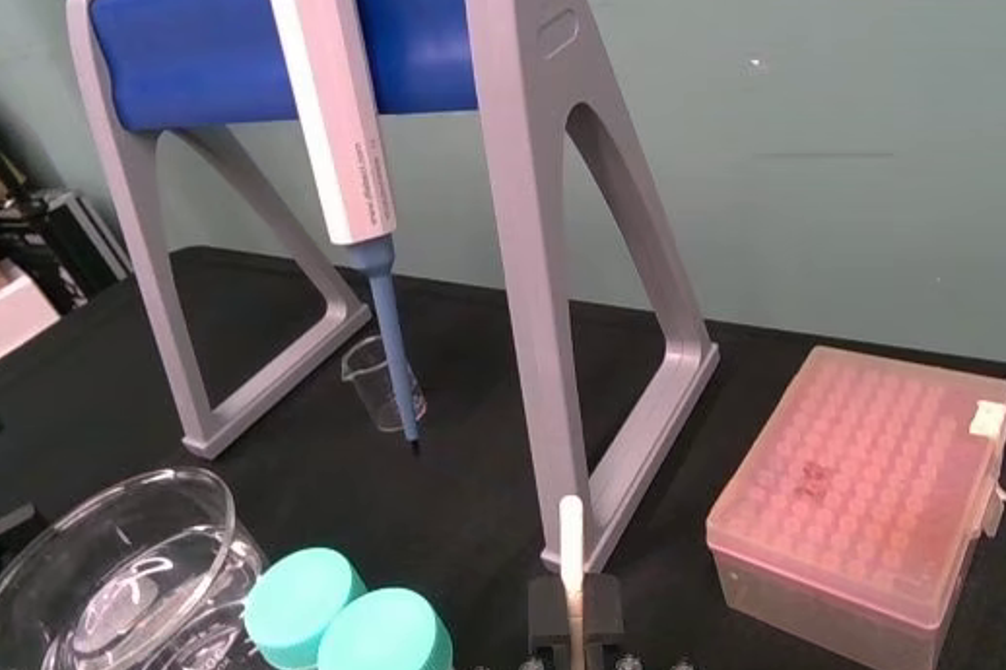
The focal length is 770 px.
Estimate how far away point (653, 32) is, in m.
0.69
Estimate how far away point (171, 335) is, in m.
0.47
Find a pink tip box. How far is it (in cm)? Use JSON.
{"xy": [871, 505], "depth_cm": 28.0}
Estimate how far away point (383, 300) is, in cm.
33.0
